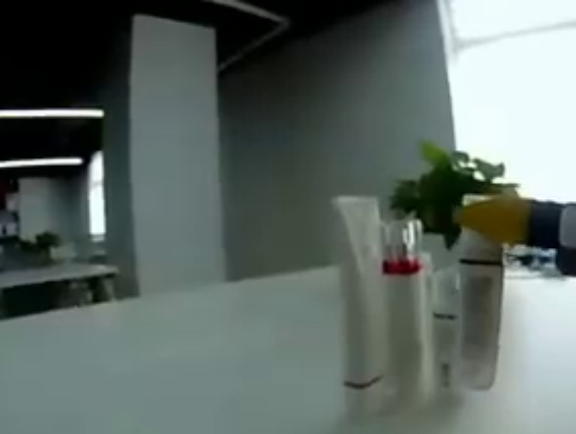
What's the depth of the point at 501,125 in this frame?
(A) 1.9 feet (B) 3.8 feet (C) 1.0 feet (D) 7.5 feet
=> D
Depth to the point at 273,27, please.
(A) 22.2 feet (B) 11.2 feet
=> B
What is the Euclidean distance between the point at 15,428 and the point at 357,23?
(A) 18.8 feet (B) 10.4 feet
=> B
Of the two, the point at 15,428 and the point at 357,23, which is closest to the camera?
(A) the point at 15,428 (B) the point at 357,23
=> A
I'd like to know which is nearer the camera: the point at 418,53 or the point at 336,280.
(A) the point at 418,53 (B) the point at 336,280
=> B
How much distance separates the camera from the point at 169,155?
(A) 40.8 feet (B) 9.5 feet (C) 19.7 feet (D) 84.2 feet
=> B
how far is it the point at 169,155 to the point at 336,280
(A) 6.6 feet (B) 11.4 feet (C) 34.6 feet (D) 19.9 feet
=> A
